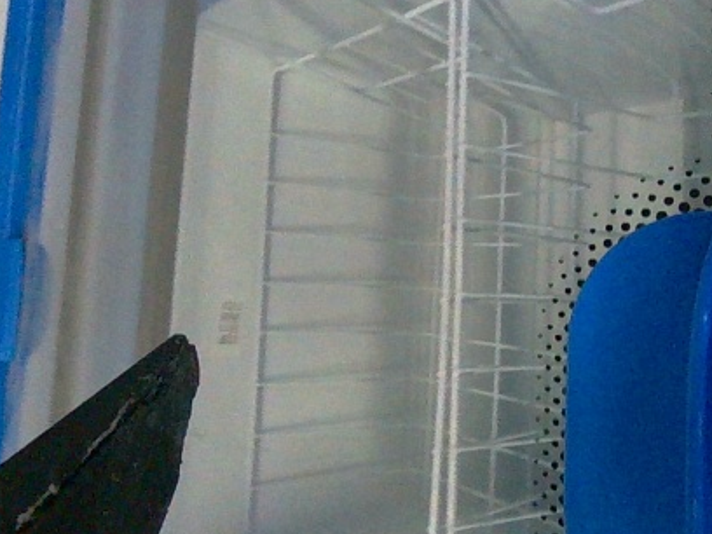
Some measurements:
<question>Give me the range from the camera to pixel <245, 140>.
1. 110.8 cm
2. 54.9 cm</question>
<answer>2.</answer>
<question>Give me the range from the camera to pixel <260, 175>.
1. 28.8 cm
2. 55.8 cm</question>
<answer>2.</answer>
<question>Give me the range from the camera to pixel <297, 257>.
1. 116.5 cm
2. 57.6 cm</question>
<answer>2.</answer>
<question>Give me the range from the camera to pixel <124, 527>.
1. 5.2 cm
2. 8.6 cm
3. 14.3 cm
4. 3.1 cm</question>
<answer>2.</answer>
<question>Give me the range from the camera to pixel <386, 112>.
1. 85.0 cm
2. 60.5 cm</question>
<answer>2.</answer>
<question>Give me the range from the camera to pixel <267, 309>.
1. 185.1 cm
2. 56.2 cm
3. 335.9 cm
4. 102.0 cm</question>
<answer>2.</answer>
